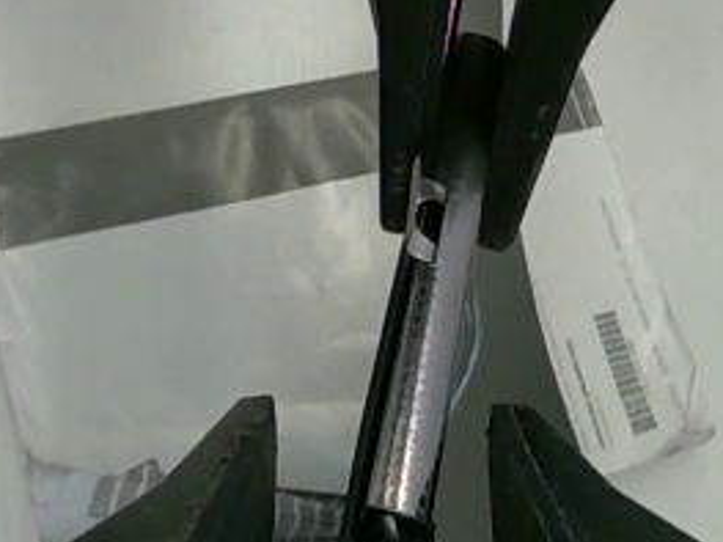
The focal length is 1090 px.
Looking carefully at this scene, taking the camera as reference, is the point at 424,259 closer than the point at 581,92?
Yes

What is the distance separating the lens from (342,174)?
1.410ft

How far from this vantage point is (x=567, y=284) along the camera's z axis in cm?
43.7

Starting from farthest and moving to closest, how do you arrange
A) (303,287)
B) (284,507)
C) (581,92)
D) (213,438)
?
(581,92) → (303,287) → (284,507) → (213,438)

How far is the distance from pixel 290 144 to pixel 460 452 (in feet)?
0.448

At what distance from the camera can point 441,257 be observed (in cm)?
14.7

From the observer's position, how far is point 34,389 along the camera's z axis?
1.235ft

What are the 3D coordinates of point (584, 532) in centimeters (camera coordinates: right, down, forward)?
(2.0, 2.3, 9.6)

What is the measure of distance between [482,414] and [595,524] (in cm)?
31.5

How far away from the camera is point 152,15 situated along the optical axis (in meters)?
0.433

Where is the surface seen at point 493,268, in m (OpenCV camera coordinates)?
(0.053, -0.001, 0.432)

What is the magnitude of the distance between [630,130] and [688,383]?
0.373 feet

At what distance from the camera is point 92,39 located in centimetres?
42.5

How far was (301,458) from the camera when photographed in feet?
1.278

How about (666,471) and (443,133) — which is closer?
(443,133)

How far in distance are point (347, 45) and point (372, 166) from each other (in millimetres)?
55

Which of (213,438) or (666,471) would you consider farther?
(666,471)

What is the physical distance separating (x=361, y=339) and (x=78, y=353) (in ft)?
0.338

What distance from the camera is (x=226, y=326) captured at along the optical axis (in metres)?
0.399

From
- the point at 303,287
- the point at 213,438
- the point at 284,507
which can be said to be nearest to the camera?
the point at 213,438

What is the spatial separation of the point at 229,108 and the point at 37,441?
147 mm

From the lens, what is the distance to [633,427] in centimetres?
42.3

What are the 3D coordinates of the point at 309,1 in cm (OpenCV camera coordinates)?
(-2.1, -11.2, 45.0)
